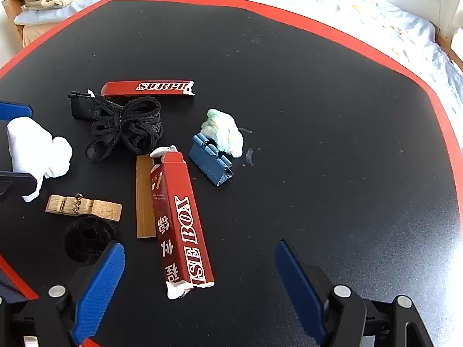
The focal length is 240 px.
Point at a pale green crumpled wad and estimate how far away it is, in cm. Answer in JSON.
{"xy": [225, 131], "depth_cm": 15.7}
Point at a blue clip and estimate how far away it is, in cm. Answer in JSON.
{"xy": [212, 160], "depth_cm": 15.0}
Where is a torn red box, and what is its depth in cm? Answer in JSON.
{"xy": [181, 218], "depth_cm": 12.9}
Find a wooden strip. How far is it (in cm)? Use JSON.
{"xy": [144, 199], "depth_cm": 14.8}
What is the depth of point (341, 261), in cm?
12.8
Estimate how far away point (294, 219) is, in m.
0.143
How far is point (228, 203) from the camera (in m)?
0.150
